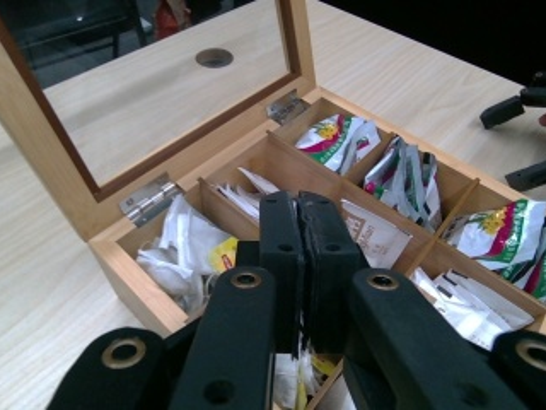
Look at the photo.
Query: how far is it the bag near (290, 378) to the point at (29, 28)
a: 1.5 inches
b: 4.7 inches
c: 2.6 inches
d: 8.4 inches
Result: d
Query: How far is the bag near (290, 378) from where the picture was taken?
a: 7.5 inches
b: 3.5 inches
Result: a
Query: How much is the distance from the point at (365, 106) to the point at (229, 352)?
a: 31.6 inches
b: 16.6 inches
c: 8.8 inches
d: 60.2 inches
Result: b
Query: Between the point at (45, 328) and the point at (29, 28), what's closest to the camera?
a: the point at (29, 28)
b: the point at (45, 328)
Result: a
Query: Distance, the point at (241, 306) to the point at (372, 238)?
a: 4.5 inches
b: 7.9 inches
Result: b
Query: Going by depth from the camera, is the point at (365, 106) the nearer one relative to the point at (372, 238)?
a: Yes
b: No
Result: b
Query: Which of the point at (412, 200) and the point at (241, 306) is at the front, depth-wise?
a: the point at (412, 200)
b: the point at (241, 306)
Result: b
